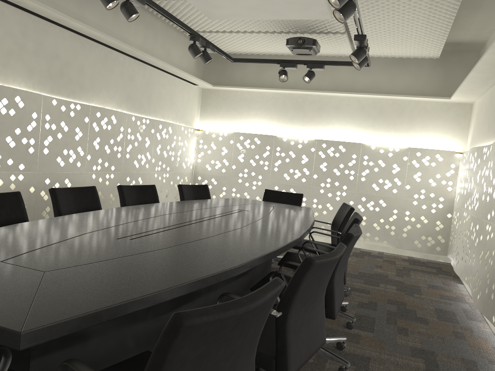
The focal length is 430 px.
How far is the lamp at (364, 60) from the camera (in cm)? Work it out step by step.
Edge pixels: (360, 46), (360, 70)
True size: about 19.1 cm
Size in the image = 70 - 46 = 24 px
Distance from the camera = focal length * true size / size in the image = 430 * 19.1 / 24 = 342.2 cm
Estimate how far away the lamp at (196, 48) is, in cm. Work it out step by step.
Edge pixels: (196, 35), (196, 58)
True size: about 20.2 cm
Size in the image = 58 - 35 = 23 px
Distance from the camera = focal length * true size / size in the image = 430 * 20.2 / 23 = 377.7 cm
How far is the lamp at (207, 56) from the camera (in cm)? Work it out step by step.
Edge pixels: (212, 46), (203, 63)
True size: about 18.1 cm
Size in the image = sqrt((212 - 203)^2 + (63 - 46)^2) = 19 px
Distance from the camera = focal length * true size / size in the image = 430 * 18.1 / 19 = 409.6 cm
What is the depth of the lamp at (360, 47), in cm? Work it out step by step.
Edge pixels: (363, 34), (357, 63)
True size: about 22.9 cm
Size in the image = sqrt((363 - 357)^2 + (63 - 34)^2) = 30 px
Distance from the camera = focal length * true size / size in the image = 430 * 22.9 / 30 = 328.2 cm
